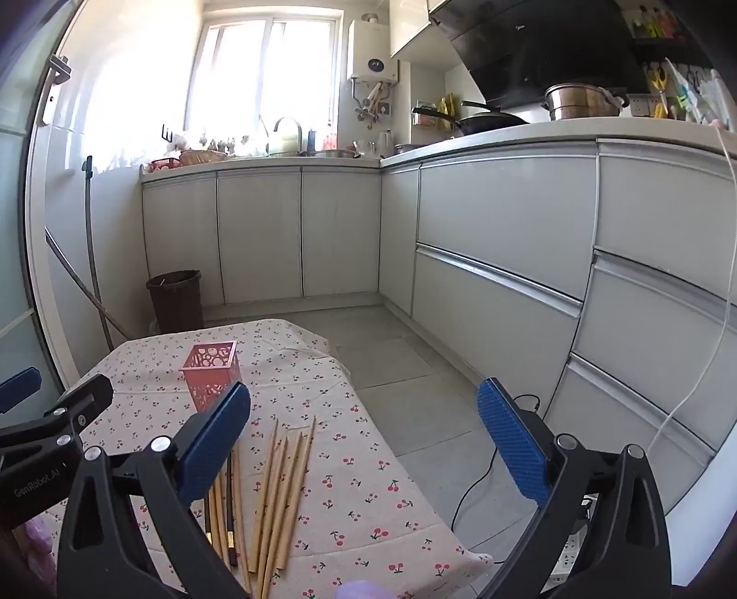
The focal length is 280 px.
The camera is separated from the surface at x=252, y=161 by 43.5 in.
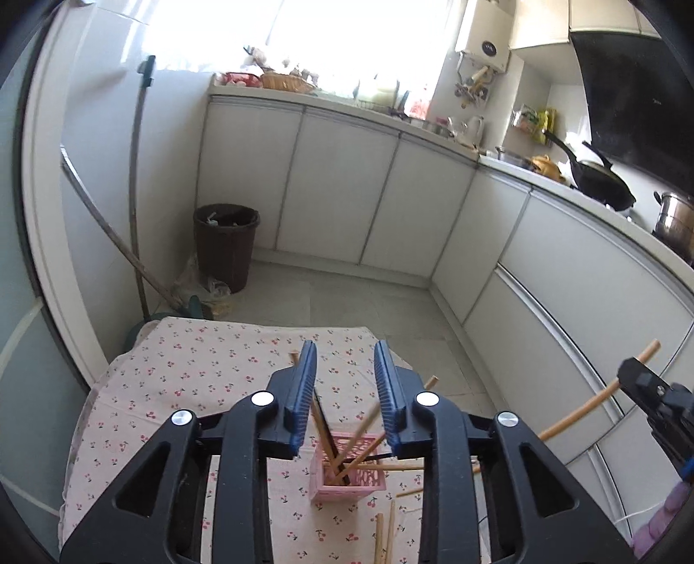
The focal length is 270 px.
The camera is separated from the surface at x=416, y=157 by 40.5 in.
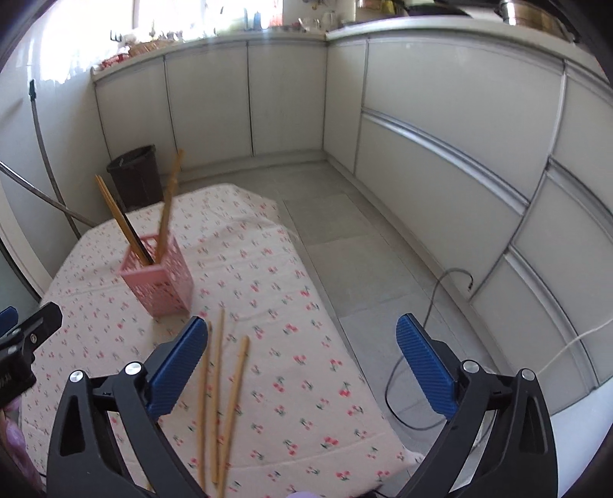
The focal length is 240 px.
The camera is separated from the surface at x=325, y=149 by 49.9 in.
